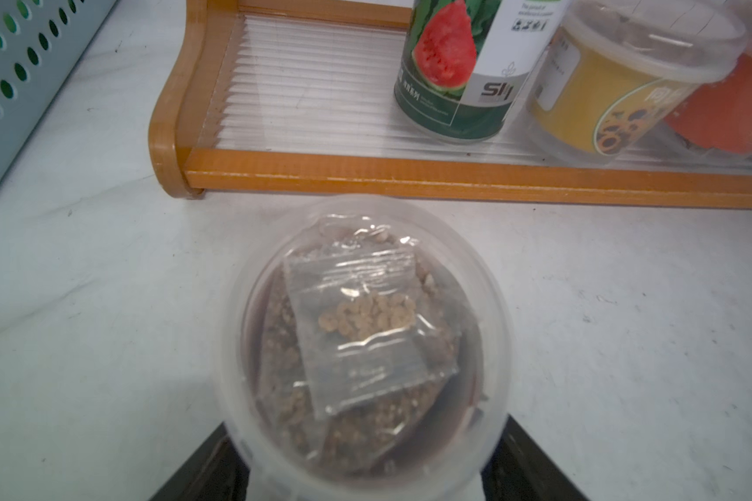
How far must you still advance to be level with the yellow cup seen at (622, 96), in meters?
0.094m

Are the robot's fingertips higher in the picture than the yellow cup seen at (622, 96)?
no

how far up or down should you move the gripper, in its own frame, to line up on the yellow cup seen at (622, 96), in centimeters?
8.8cm up

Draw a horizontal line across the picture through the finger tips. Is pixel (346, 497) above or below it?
below

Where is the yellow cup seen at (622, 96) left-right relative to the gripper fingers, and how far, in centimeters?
13.2cm to the right

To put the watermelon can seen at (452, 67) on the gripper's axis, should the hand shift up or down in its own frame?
up

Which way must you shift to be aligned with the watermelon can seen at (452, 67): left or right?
right

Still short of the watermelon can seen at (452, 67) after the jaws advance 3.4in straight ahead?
yes

